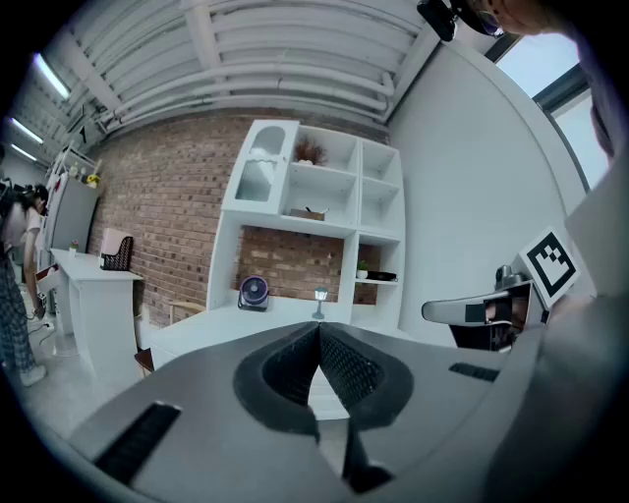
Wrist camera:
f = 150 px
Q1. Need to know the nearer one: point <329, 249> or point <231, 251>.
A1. point <231, 251>

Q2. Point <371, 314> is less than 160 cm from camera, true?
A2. yes

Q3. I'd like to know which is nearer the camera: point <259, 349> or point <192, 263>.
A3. point <259, 349>

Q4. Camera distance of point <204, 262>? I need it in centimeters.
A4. 90.8

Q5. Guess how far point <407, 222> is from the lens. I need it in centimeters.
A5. 101.4

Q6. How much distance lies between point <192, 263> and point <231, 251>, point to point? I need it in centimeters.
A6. 41.0

